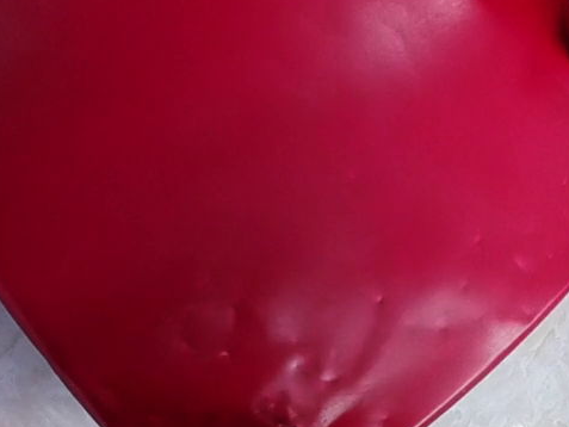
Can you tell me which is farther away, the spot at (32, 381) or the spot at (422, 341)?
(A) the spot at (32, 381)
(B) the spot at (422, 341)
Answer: A
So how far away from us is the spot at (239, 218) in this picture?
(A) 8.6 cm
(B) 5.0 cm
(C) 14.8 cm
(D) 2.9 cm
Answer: A
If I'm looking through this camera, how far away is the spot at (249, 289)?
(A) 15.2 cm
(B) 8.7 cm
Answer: B
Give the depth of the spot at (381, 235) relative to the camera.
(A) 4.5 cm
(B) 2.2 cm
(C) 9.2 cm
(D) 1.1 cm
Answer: C
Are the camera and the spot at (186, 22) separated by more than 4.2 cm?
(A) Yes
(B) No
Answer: A
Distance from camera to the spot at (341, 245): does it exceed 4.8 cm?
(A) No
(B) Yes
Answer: B
